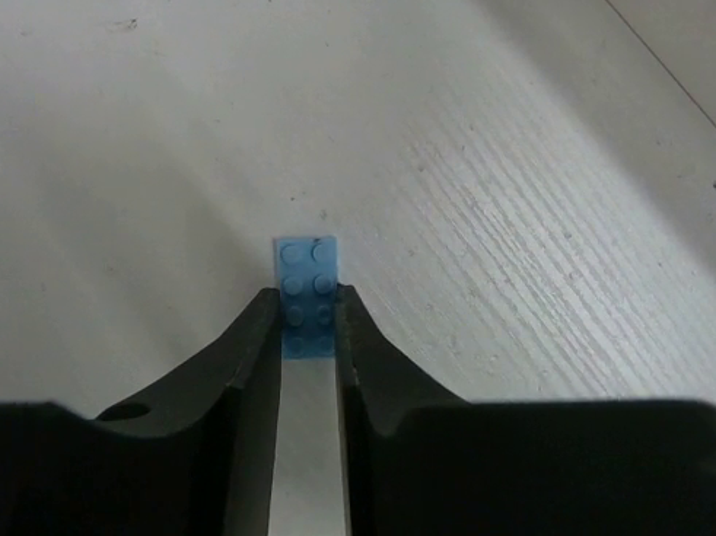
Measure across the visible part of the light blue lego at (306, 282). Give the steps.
Actual span ≈ 3.0 cm
Edge pixels: (306, 238), (306, 357)
Span in the image = 357 - 238 = 119 px
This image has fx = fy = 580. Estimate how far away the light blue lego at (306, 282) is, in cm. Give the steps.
Depth = focal length · actual span / span in the image = 580 · 3.0 / 119 = 14.6 cm
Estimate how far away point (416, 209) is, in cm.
15.2
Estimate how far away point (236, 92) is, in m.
0.150
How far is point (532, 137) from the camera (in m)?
0.152
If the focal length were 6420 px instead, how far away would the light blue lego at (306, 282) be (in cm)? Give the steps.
Depth = focal length · actual span / span in the image = 6420 · 3.0 / 119 = 161.8 cm
